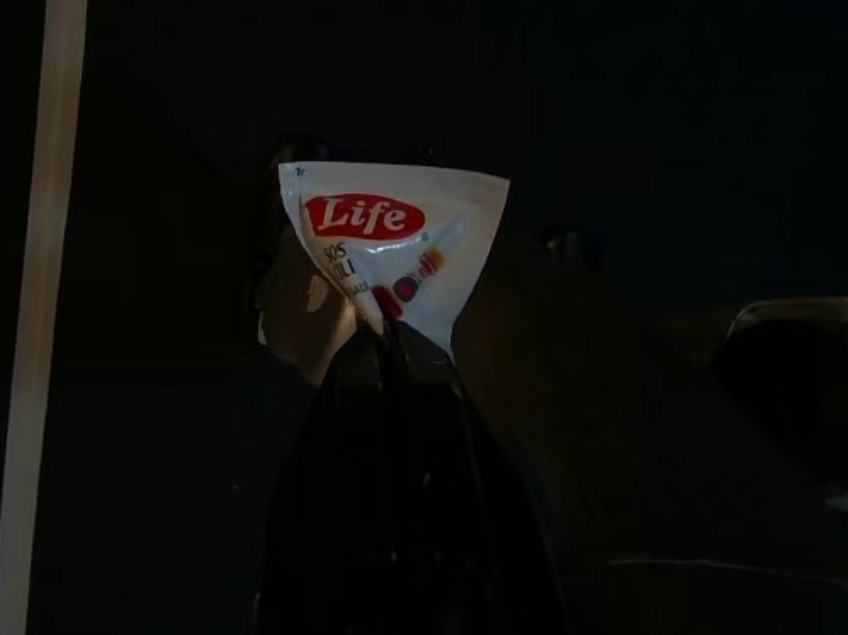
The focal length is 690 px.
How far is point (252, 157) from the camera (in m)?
0.556
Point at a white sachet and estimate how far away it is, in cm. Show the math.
Location: (386, 231)
Edges: (283, 203), (481, 268)
Size in the image = √((481 − 283)² + (268 − 203)²) = 208 px
Real size ≈ 3.9 cm
Depth = focal length × real size / size in the image = 690 × 3.9 / 208 = 12.9 cm
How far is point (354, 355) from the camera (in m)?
0.098
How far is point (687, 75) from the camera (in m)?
0.615
